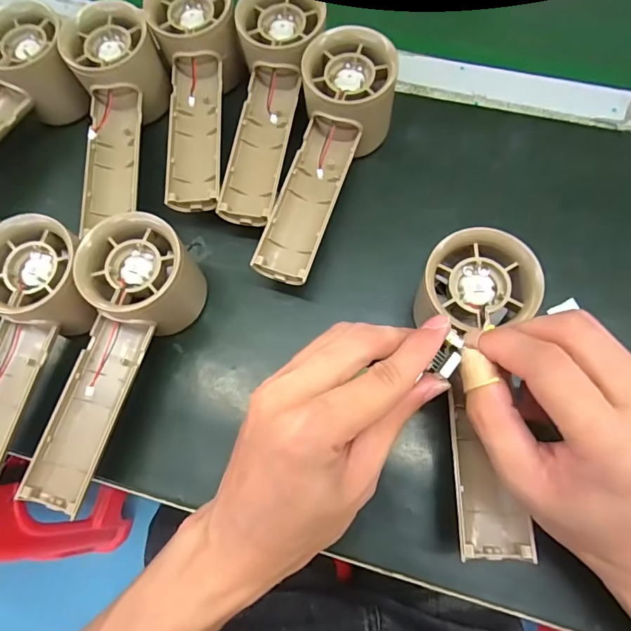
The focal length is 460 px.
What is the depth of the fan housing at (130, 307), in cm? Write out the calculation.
Edge pixels: (146, 212), (70, 519)
Real size ≈ 18.0 cm
Size in the image = √((146 - 70)² + (519 - 212)²) = 316 px
Distance = focal length · real size / size in the image = 460 · 18.0 / 316 = 26.2 cm
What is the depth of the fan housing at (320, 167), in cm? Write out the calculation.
Edge pixels: (363, 25), (296, 285)
Real size ≈ 16.3 cm
Size in the image = √((363 - 296)² + (285 - 25)²) = 268 px
Distance = focal length · real size / size in the image = 460 · 16.3 / 268 = 28.0 cm
